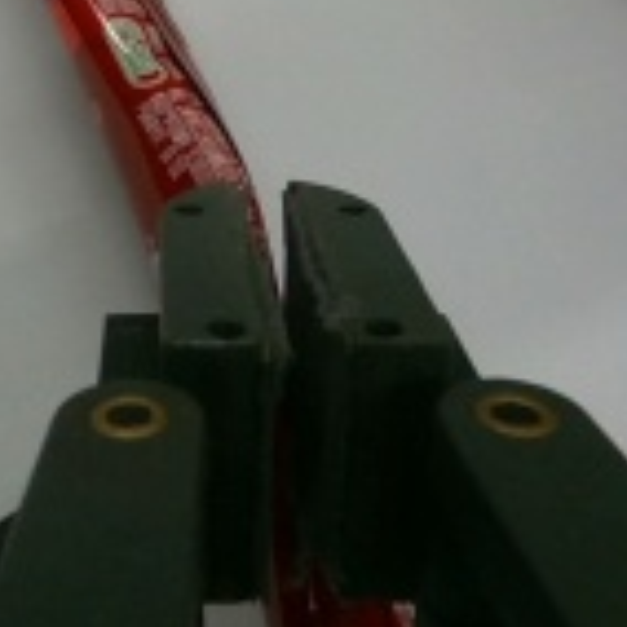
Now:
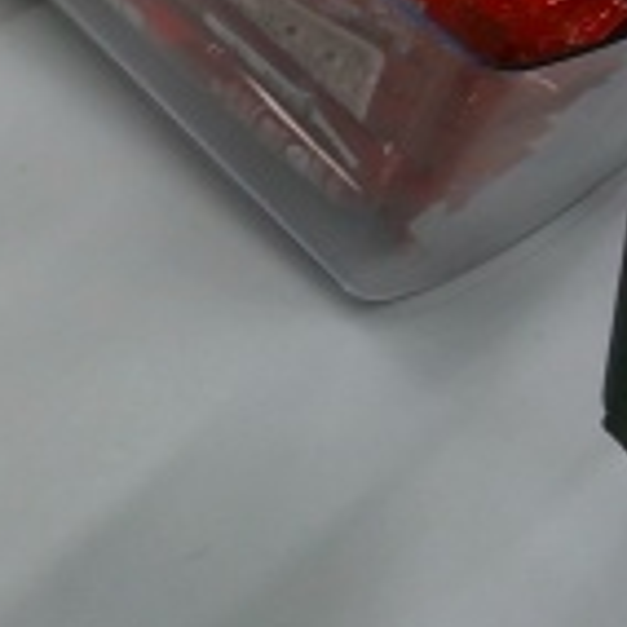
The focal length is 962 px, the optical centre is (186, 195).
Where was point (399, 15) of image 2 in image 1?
out of view
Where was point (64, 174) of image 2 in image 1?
out of view
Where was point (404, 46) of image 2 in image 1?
out of view
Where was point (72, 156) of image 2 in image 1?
out of view
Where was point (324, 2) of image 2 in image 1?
out of view
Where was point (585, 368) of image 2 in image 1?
out of view
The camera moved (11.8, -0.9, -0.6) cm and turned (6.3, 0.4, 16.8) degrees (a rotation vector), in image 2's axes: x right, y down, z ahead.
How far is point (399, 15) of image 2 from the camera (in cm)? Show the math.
Same point in image 1: out of view, so can't triangulate
Depth ~ 10.8 cm
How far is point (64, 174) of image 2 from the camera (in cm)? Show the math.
Same point in image 1: out of view, so can't triangulate
Depth ~ 17.4 cm
